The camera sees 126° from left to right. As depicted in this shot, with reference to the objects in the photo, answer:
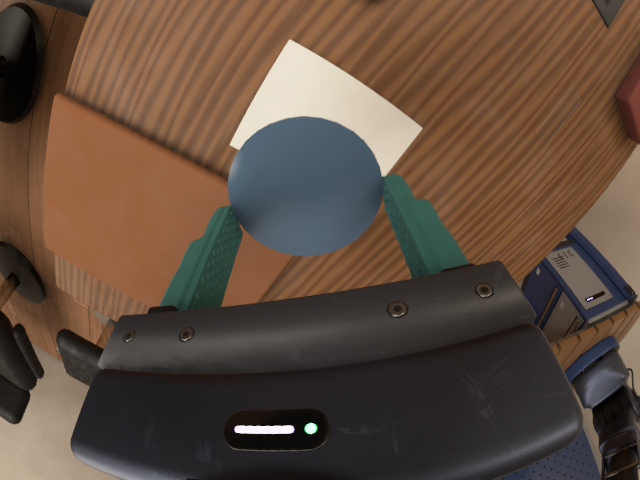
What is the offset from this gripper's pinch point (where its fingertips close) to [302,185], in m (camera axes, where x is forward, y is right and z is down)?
(-0.009, -0.003, -0.009)

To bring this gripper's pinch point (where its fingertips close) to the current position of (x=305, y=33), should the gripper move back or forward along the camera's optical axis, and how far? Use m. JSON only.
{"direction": "forward", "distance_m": 0.026}

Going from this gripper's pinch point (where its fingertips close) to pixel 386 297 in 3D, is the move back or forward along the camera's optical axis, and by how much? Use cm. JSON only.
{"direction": "back", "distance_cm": 8.9}

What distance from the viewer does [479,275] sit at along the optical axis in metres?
0.06

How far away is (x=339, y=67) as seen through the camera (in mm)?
194

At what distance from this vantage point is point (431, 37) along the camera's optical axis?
0.18m

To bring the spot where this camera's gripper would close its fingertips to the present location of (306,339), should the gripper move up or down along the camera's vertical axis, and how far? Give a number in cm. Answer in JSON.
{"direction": "down", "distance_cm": 3.8}

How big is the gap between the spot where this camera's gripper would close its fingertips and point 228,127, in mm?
122

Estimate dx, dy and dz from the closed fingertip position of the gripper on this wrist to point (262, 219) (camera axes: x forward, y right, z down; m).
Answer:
(0.002, -0.025, 0.007)

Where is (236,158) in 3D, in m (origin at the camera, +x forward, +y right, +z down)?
(0.133, -0.040, -0.039)

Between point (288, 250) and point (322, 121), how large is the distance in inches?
2.98

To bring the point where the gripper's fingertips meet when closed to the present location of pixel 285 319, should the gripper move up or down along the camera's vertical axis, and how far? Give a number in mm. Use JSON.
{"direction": "down", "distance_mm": 36}

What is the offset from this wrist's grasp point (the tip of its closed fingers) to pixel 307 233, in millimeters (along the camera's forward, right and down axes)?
(8, -1, 14)

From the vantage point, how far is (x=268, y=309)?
0.07 meters

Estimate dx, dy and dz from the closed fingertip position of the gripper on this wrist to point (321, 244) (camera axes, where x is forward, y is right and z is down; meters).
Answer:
(0.013, 0.007, 0.020)

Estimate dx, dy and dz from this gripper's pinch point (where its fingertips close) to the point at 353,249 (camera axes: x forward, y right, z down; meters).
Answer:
(0.145, 0.041, 0.028)

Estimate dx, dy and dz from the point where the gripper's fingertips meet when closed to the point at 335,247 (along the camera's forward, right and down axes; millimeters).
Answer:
(14, 15, 22)

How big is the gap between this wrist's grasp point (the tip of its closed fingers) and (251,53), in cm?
13.6

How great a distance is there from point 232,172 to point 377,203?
7.6cm

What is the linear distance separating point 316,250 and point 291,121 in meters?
0.07
